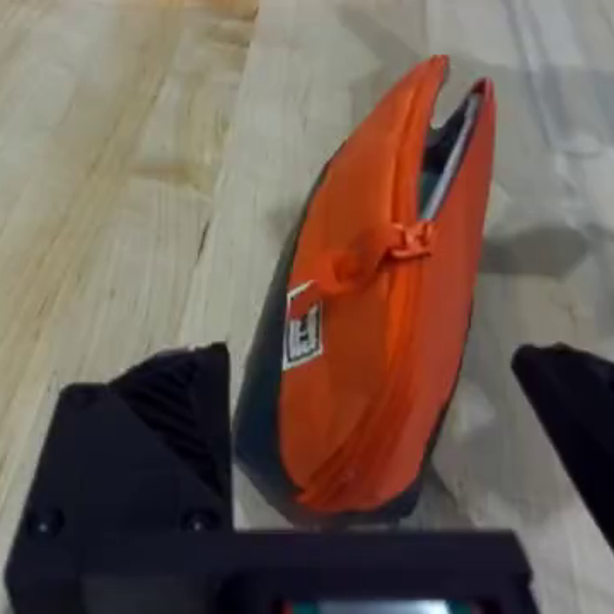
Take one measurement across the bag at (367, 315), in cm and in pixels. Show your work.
Actual size ≈ 20.6 cm
Edge pixels: (308, 516), (445, 58)
Apparent size = √((445 - 308)² + (516 - 58)²) = 478 px
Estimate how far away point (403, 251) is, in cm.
19.9
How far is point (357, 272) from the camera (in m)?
0.218
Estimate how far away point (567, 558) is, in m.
0.261
